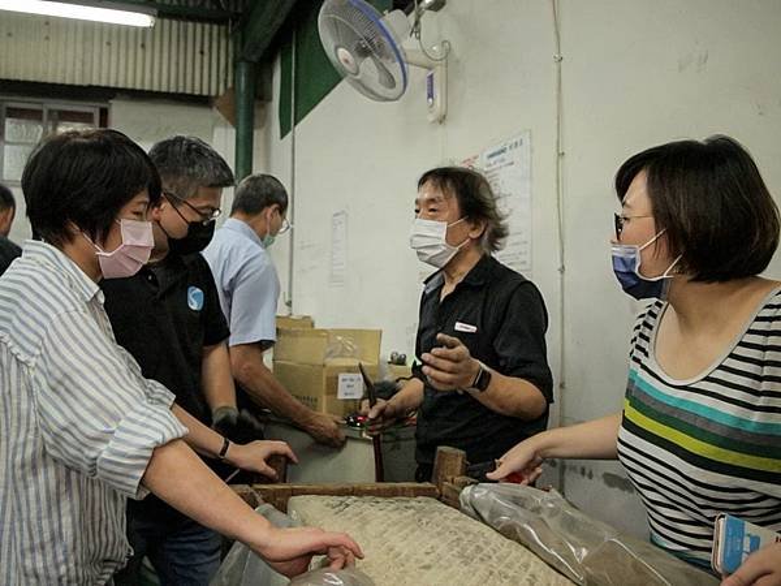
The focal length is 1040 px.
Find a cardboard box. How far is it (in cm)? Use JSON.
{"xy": [327, 345], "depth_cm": 281.1}
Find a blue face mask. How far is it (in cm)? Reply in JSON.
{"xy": [633, 272], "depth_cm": 177.3}
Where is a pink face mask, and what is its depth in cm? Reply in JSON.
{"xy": [126, 250], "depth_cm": 171.0}
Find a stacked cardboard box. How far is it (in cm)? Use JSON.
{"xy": [326, 365], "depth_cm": 273.2}
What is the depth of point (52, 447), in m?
1.534
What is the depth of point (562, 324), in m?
2.434
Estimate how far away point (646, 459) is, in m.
1.713
